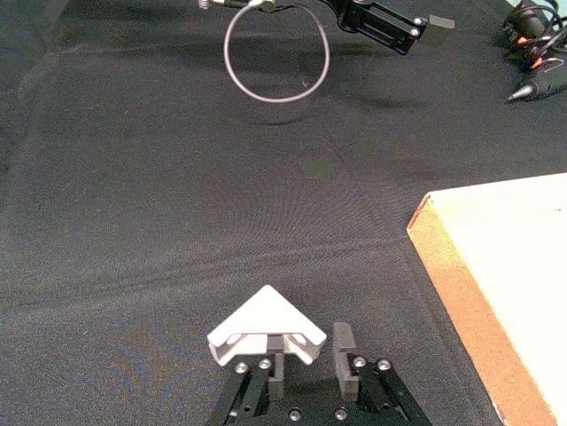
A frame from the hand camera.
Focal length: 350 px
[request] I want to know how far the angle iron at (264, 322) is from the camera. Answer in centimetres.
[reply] ~15 centimetres
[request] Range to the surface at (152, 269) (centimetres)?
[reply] ~21 centimetres
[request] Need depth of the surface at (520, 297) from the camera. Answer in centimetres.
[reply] ~22 centimetres
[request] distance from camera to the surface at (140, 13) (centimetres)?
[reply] ~39 centimetres
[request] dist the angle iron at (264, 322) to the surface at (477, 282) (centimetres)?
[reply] ~12 centimetres
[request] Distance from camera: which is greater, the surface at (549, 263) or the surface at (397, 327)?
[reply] the surface at (549, 263)
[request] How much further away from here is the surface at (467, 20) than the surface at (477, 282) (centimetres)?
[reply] ~27 centimetres
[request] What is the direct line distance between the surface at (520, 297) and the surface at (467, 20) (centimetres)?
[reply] ~39 centimetres
